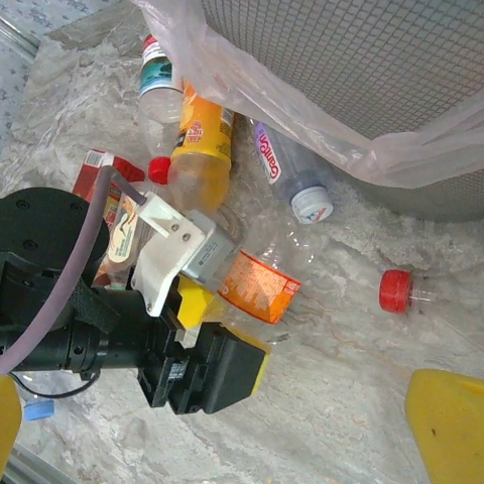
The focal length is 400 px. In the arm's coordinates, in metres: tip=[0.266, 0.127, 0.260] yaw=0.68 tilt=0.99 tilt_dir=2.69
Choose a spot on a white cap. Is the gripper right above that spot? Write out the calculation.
White cap: pixel (312, 204)
Where the gripper would land: (398, 402)
Error right in the image ≈ -0.029 m
Error up in the image ≈ 0.151 m
Image right, in the arm's axes = (cos(yaw), sin(yaw)) = (cos(0.68), sin(0.68)) = (0.778, 0.629)
Image up, in the arm's axes = (-sin(yaw), cos(yaw)) = (-0.629, 0.778)
Move = error right · image right + error up · image up = -0.029 · (0.778, 0.629) + 0.151 · (-0.629, 0.778) = (-0.118, 0.099) m
New position = tip + move = (0.266, 0.127) + (-0.118, 0.099) = (0.148, 0.226) m
Length of the move = √((-0.118)² + 0.099²) = 0.154 m
Lined up (within 0.02 m)? 0.154 ≥ 0.02, so no
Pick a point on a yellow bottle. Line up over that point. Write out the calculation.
Yellow bottle: pixel (200, 170)
Where the gripper would land: (398, 402)
Error right in the image ≈ -0.134 m
Error up in the image ≈ 0.219 m
Image right, in the arm's axes = (cos(yaw), sin(yaw)) = (cos(0.68), sin(0.68)) = (0.778, 0.629)
Image up, in the arm's axes = (-sin(yaw), cos(yaw)) = (-0.629, 0.778)
Move = error right · image right + error up · image up = -0.134 · (0.778, 0.629) + 0.219 · (-0.629, 0.778) = (-0.242, 0.086) m
New position = tip + move = (0.266, 0.127) + (-0.242, 0.086) = (0.024, 0.213) m
Length of the move = √((-0.242)² + 0.086²) = 0.257 m
Lined up before moving (within 0.02 m)? 0.257 ≥ 0.02, so no
